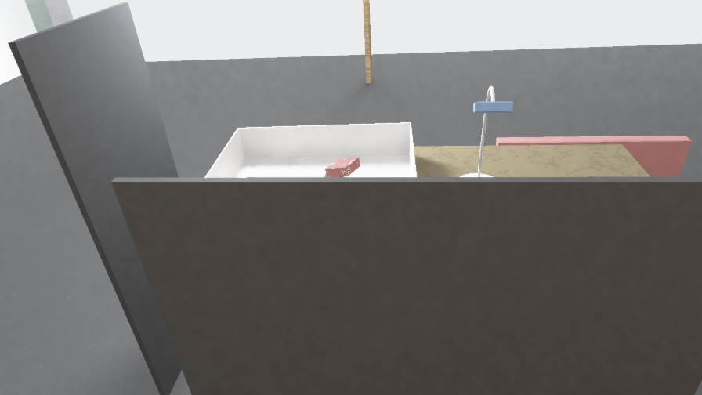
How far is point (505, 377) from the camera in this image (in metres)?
1.27

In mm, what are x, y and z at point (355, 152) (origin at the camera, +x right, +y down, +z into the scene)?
(15, -159, 1662)

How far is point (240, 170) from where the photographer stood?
1624 mm

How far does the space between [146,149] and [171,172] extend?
192 millimetres

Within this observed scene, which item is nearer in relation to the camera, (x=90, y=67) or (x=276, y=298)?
(x=276, y=298)

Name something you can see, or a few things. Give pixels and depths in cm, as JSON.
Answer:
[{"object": "box", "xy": [342, 167], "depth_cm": 136.3}]

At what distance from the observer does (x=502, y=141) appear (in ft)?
7.34

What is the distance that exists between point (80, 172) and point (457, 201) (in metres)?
1.05

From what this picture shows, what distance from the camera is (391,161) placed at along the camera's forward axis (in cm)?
161.6

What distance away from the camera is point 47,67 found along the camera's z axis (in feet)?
3.97

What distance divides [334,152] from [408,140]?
26.4 centimetres

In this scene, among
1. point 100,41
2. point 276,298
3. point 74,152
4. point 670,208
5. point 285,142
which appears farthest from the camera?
point 285,142

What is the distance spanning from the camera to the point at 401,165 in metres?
1.58

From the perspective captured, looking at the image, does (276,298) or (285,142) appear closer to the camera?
(276,298)

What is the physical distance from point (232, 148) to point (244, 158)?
0.13 meters

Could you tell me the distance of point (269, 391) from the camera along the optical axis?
1.41 metres

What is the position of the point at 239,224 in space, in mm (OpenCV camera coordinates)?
(-258, 62, 1089)

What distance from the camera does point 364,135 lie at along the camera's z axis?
162.5 centimetres
